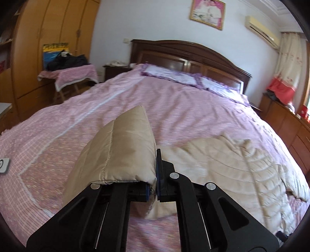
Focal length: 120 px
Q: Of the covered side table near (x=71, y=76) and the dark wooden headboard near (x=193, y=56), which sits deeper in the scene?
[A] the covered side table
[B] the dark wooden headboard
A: [B]
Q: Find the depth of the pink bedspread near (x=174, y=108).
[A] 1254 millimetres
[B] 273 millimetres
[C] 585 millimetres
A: [C]
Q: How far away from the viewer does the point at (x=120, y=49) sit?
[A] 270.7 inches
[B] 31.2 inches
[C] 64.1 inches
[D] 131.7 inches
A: [C]
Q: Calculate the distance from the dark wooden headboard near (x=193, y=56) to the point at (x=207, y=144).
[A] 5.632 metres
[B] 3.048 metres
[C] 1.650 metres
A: [C]
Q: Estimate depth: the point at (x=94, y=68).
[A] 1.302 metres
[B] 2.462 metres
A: [A]
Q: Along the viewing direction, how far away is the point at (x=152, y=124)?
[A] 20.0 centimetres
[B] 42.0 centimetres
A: [B]
